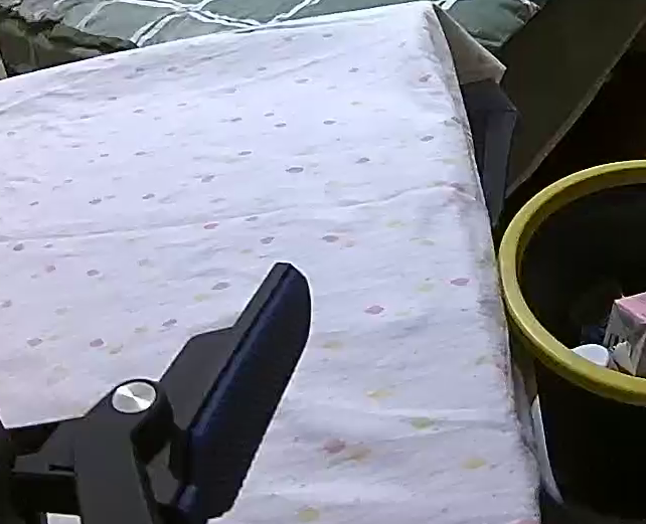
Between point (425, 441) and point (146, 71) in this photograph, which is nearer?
point (425, 441)

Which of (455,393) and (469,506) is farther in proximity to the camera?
(455,393)

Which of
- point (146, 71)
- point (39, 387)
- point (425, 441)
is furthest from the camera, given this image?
point (146, 71)

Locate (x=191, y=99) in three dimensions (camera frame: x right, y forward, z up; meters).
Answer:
(-0.130, 0.572, 0.147)

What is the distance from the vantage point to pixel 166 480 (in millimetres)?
79

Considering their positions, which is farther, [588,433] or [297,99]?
[297,99]

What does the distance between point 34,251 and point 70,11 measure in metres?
1.484

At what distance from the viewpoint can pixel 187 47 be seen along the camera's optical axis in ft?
2.042

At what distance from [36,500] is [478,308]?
26.2cm

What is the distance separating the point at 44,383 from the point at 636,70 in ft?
7.053

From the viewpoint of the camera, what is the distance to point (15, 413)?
1.057 ft

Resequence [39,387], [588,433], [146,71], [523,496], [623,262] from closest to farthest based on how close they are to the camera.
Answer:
1. [523,496]
2. [39,387]
3. [588,433]
4. [623,262]
5. [146,71]

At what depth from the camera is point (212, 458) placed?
8.6cm

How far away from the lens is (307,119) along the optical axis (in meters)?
0.497

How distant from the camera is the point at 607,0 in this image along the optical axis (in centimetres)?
134.1

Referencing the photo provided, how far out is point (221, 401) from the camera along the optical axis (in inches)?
3.55

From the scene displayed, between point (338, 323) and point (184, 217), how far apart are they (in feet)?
0.521

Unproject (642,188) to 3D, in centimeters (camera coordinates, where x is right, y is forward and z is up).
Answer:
(24.8, 43.6, 5.2)

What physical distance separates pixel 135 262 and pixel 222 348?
324 mm

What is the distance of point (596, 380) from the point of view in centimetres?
30.9

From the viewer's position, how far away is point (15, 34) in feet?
6.010

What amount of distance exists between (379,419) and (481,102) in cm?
50.2

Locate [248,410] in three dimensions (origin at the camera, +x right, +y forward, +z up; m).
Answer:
(-0.013, 0.098, -0.024)
